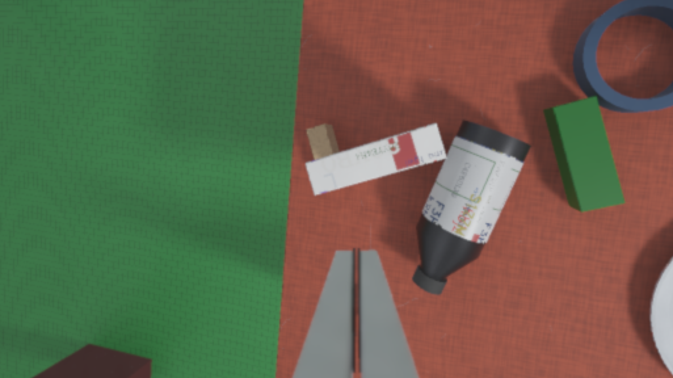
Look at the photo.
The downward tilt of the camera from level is 73°.
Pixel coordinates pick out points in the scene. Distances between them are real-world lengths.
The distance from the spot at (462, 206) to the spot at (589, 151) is 11.8 centimeters.
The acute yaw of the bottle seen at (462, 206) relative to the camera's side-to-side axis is 68°.
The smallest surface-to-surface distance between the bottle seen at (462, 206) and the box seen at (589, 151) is 2.5 centimeters.
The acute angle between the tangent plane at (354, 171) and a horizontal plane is 0°.
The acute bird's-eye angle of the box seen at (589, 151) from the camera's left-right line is 74°.
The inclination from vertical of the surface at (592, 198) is 90°.
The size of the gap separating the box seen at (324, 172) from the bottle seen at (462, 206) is 0.5 centimeters.
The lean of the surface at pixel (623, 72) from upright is 90°.
